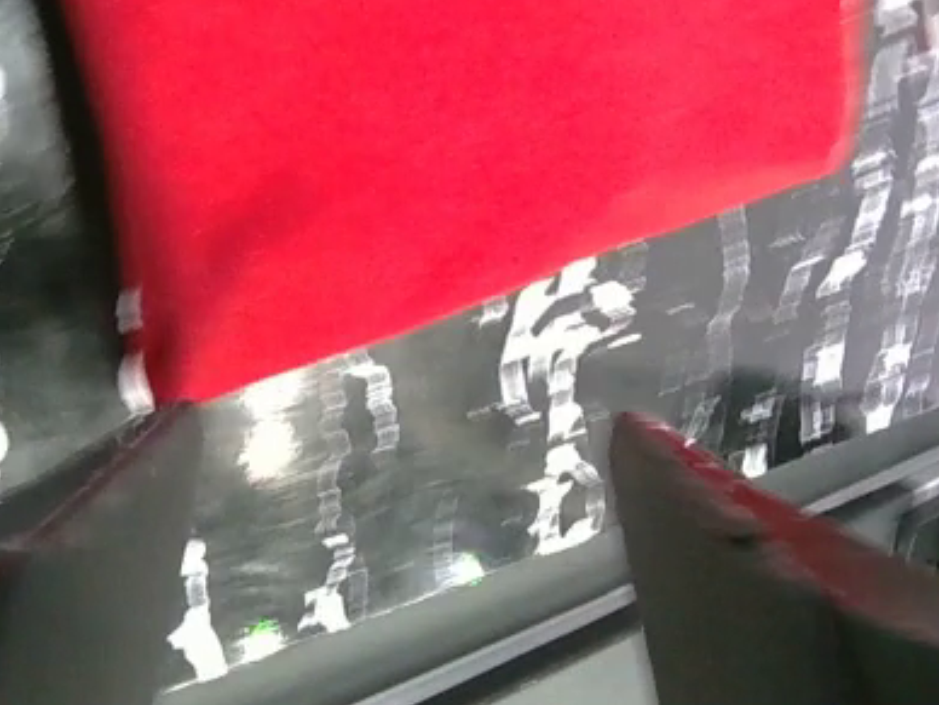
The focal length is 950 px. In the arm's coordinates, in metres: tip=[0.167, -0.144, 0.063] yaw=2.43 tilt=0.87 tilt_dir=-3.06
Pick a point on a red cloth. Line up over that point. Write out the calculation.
Red cloth: at (453, 3)
Going straight down, the gripper lands at: (262, 354)
Offset right in the picture ≈ 0.048 m
Offset up in the picture ≈ 0.065 m
Picture right, in the arm's axes = (cos(yaw), sin(yaw)) = (cos(2.43), sin(2.43)) = (-0.757, 0.653)
Picture up, in the arm's axes = (-sin(yaw), cos(yaw)) = (-0.653, -0.757)
Move = offset right × picture right + offset up × picture up = 0.048 × (-0.757, 0.653) + 0.065 × (-0.653, -0.757) = (-0.079, -0.018) m
Target = tip + move = (0.167, -0.144) + (-0.079, -0.018) = (0.088, -0.162) m
Distance to move = √((-0.079)² + (-0.018)²) = 0.081 m
Already lined up (within 0.02 m)? 0.081 ≥ 0.02, so no
